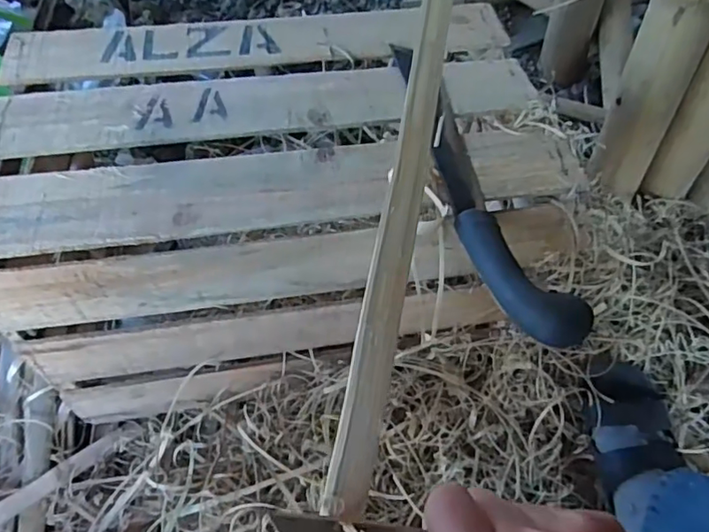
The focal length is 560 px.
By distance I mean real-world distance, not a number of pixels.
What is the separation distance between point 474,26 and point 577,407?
479mm

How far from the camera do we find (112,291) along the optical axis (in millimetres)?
535

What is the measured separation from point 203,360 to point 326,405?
0.154 metres

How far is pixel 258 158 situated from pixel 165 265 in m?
0.137

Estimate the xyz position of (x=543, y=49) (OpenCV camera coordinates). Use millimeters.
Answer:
(411, -473, 1234)

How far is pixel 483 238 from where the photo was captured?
480 mm

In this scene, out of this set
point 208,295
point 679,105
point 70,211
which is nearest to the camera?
point 70,211

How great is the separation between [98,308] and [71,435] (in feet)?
1.034

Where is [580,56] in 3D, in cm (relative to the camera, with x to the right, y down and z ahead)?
(47.7, -44.4, 119.9)

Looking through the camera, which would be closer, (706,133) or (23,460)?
(23,460)

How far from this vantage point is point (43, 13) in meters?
1.274

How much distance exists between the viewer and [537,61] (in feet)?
4.106

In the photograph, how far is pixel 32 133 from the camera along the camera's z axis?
0.557 m

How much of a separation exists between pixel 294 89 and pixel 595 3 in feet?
2.752

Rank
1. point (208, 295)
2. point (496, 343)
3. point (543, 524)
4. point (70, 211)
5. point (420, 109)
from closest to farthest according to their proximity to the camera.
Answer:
point (543, 524), point (420, 109), point (70, 211), point (208, 295), point (496, 343)

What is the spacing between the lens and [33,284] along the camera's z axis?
1.662 feet

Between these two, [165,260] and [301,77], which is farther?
[301,77]

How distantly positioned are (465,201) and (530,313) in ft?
0.416

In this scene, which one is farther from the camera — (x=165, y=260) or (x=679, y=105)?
(x=679, y=105)

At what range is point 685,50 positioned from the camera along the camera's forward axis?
0.699m

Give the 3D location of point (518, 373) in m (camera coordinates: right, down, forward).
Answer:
(0.195, 0.129, 0.675)

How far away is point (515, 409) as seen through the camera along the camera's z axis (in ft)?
2.186

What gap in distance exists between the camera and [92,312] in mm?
553
